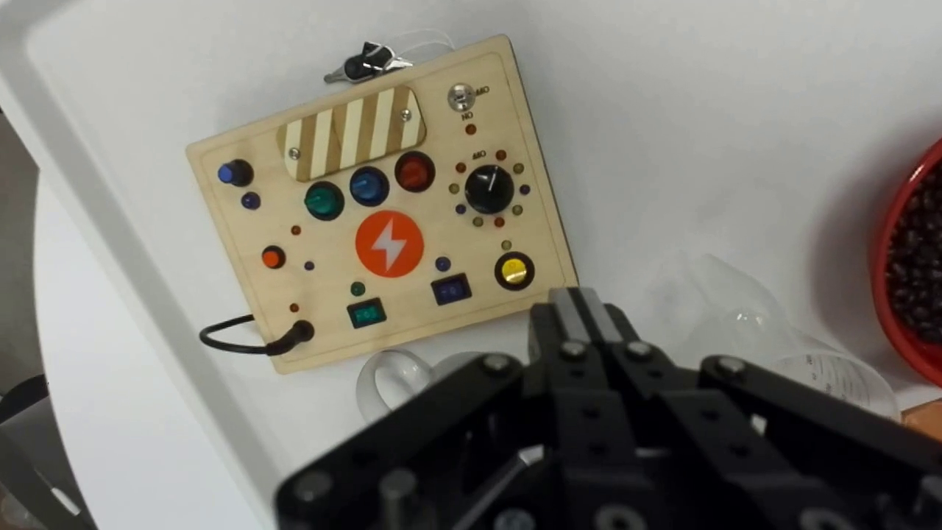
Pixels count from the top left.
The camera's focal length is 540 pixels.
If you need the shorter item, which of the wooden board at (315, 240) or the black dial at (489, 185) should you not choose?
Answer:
the wooden board
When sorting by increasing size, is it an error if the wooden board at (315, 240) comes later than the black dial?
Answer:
no
